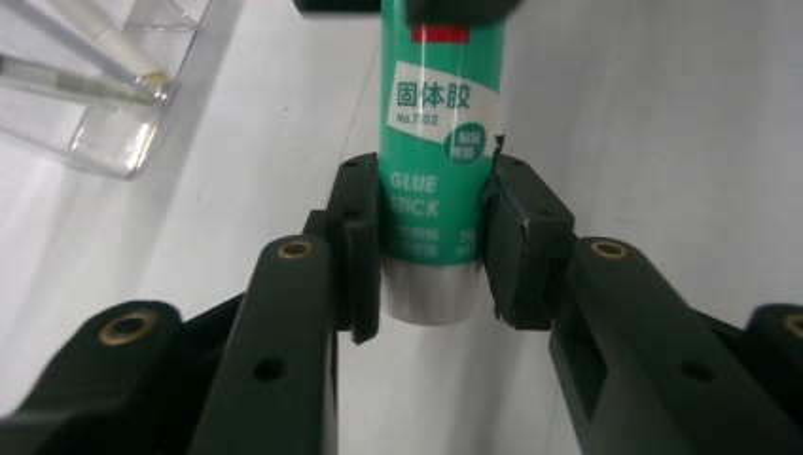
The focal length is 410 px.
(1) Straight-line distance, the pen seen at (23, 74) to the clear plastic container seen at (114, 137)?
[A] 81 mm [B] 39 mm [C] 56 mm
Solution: C
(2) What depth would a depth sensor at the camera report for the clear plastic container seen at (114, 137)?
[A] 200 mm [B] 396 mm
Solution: A
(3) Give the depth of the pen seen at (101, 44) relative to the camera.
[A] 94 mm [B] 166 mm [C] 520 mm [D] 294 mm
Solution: B
